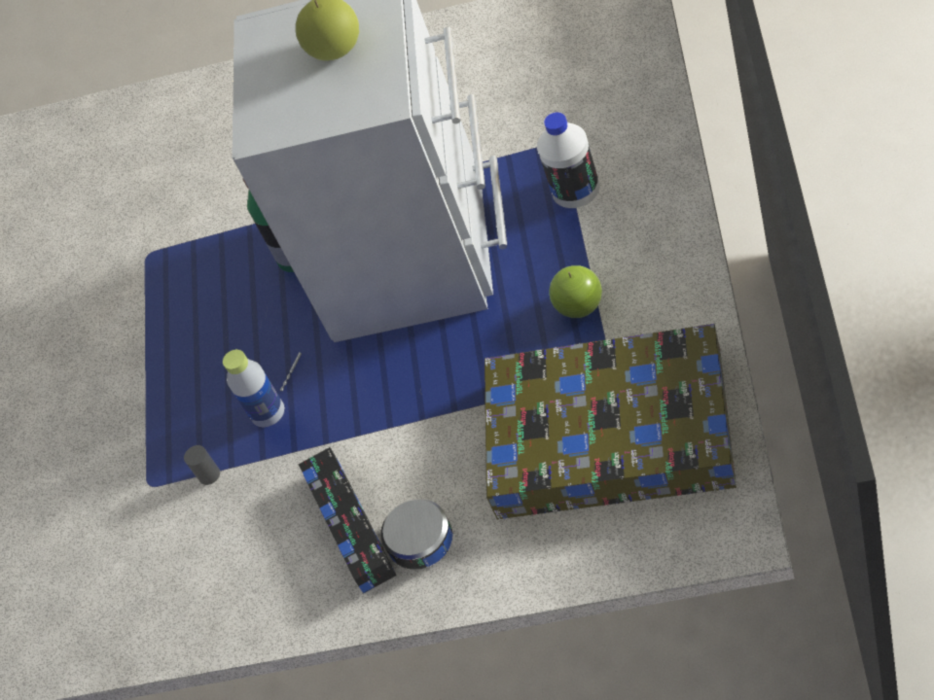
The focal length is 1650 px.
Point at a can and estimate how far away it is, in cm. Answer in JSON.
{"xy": [416, 534], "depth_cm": 201.8}
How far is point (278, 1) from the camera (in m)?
3.976
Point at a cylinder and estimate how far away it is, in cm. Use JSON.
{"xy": [201, 465], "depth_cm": 214.8}
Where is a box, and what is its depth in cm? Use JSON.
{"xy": [607, 423], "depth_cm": 201.5}
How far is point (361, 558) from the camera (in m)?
2.015
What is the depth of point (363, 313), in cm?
222.4
